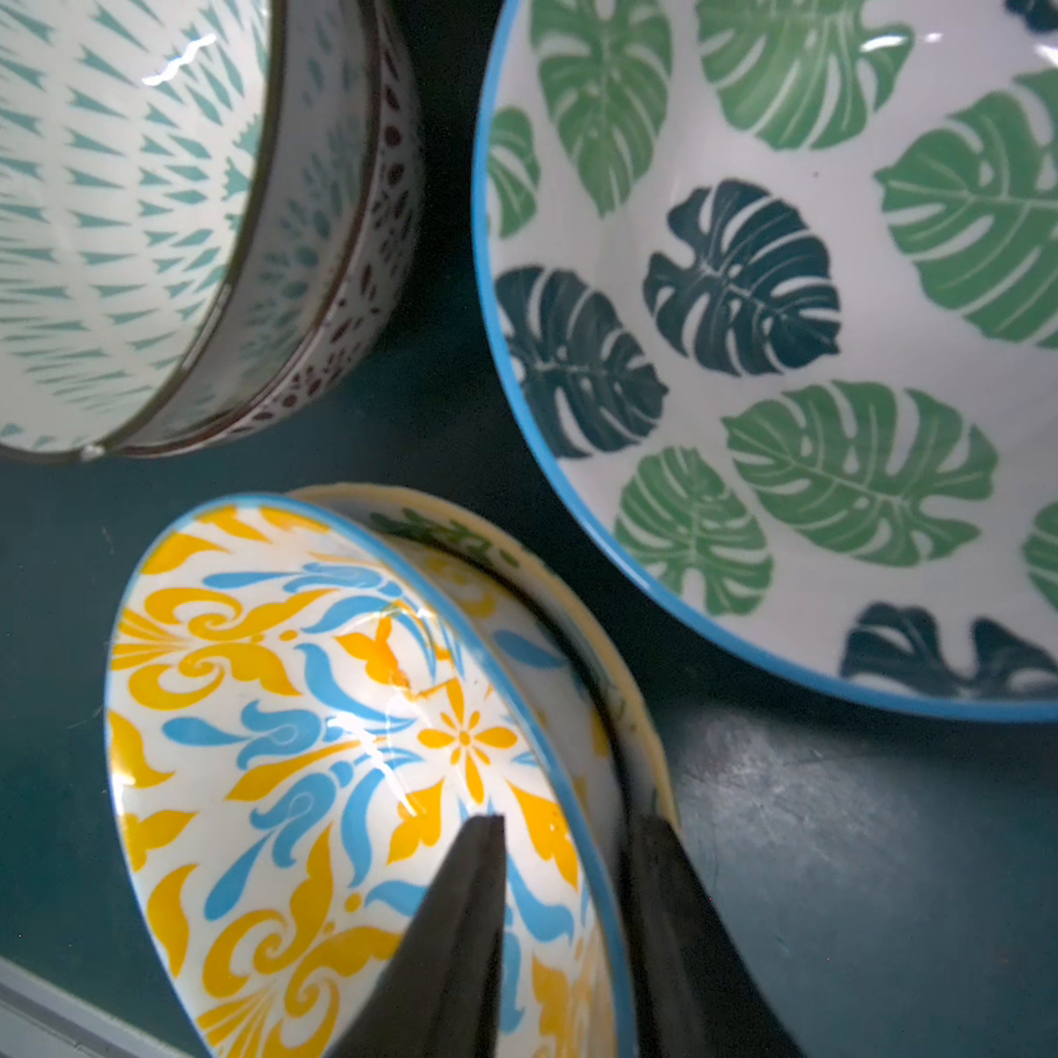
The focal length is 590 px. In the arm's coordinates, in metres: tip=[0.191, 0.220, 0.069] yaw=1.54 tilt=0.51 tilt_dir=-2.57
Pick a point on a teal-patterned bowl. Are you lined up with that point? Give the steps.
Teal-patterned bowl: at (932, 280)
Going straight down, the gripper lands at: (634, 723)
Gap right in the image ≈ 0.057 m
Gap up in the image ≈ 0.093 m
Image right, in the arm's axes = (cos(yaw), sin(yaw)) = (cos(1.54), sin(1.54)) = (0.031, 1.000)
Image up, in the arm's axes = (-sin(yaw), cos(yaw)) = (-1.000, 0.031)
Move = gap right * image right + gap up * image up = 0.057 * (0.031, 1.000) + 0.093 * (-1.000, 0.031) = (-0.091, 0.060) m
New position = tip + move = (0.191, 0.220) + (-0.091, 0.060) = (0.100, 0.280) m
Length of the move = sqrt((-0.091)^2 + 0.060^2) = 0.109 m
Lined up (within 0.02 m)? 0.109 >= 0.02, so no
